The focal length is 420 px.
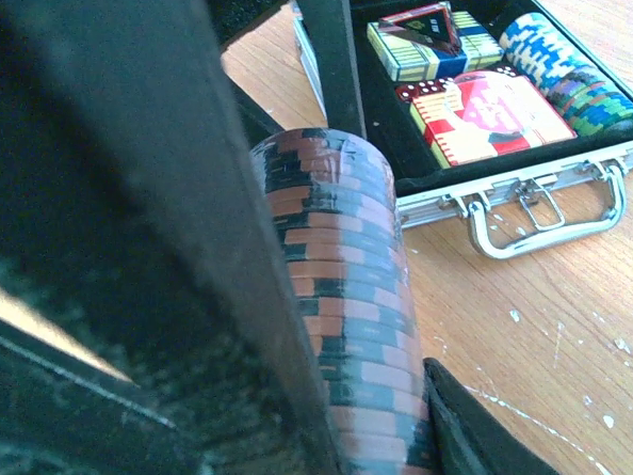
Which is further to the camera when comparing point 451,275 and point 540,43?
point 540,43

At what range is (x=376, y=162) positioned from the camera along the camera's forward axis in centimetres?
9.2

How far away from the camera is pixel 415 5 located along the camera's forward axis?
0.342 meters

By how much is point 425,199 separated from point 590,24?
0.967 feet

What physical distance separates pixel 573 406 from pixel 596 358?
0.031m

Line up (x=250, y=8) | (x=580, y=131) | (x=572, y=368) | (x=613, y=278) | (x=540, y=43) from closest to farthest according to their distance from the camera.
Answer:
(x=250, y=8) < (x=572, y=368) < (x=613, y=278) < (x=580, y=131) < (x=540, y=43)

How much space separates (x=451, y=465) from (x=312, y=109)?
0.983 feet

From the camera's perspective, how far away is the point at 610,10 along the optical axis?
0.389m

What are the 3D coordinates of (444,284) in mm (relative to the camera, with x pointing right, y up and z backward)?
(76, -28, -246)

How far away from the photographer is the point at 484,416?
65 millimetres

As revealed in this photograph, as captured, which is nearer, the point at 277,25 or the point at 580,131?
the point at 580,131

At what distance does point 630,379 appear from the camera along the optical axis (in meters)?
0.215

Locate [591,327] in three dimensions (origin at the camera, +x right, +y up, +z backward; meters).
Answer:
(0.153, -0.050, -0.230)

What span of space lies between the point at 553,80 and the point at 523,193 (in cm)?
9.7

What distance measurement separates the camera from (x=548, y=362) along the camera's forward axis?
0.221m

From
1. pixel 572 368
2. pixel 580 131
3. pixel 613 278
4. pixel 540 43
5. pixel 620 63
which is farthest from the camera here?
pixel 620 63

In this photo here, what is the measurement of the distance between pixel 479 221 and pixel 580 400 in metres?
0.105

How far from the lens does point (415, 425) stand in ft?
0.208

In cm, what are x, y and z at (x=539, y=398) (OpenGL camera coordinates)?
(11.4, -8.2, -21.1)

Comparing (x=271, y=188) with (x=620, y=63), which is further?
(x=620, y=63)

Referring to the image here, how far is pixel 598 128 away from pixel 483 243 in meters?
0.112

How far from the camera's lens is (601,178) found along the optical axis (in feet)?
0.828

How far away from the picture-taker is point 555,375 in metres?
0.217
